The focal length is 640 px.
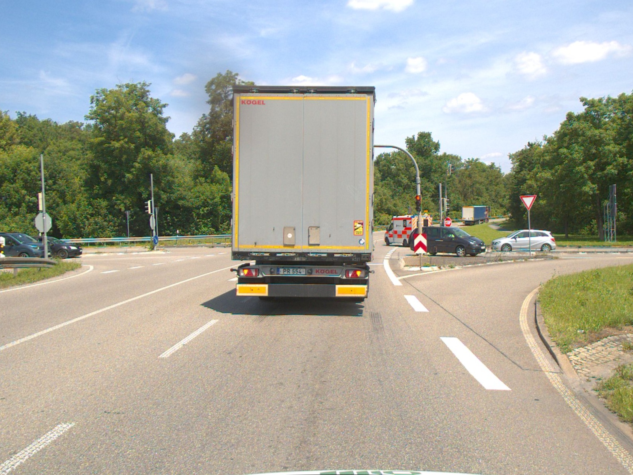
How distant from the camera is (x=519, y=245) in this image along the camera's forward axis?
43.7 metres

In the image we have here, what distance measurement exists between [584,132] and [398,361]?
52.5 m

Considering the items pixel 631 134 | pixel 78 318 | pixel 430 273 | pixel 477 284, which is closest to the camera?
pixel 78 318

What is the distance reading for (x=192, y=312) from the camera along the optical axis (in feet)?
40.0

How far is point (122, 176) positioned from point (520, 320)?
55.8m

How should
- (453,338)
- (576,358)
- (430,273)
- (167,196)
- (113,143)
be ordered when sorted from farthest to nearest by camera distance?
(167,196), (113,143), (430,273), (453,338), (576,358)

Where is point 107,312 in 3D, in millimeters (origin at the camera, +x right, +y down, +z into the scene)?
(-3907, 1336, 12103)

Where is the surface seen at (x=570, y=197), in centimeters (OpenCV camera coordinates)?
(2325, -349, 5775)

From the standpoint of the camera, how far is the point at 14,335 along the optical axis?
31.2 feet

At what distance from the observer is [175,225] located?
6413 cm

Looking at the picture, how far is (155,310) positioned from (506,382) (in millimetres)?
7688

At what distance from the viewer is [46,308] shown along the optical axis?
1279cm

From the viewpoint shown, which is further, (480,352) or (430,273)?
(430,273)

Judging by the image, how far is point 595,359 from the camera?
7569 mm

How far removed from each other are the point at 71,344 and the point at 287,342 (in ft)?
9.45

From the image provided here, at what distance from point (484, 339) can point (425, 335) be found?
849 mm

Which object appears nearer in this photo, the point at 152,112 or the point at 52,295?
the point at 52,295

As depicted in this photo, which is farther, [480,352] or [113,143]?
[113,143]

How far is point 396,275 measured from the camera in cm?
2219

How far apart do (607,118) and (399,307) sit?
168 ft

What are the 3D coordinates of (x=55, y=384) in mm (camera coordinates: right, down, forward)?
(-2573, 1383, 6397)

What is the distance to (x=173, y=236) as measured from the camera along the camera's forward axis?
2527 inches

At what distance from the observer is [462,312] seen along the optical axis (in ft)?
39.9
